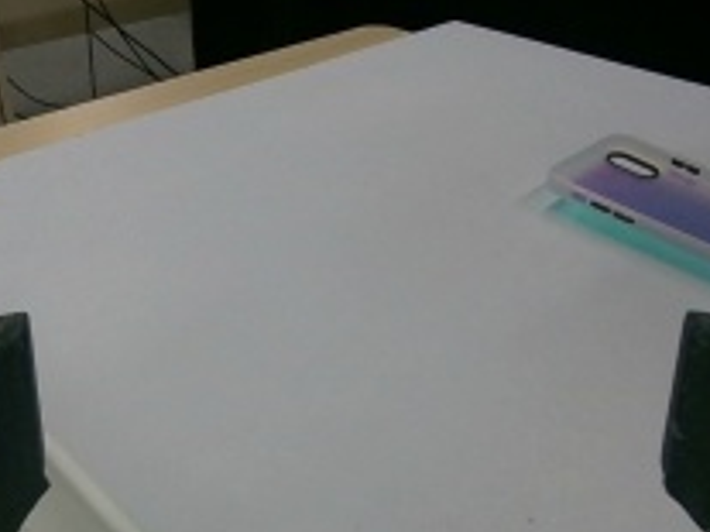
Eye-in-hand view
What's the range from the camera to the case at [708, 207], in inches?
15.9in
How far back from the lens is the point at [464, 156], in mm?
472mm
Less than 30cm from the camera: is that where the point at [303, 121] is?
nope
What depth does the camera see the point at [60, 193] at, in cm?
39.7cm
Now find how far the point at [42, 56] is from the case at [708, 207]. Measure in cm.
197.3cm
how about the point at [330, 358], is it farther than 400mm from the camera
nope
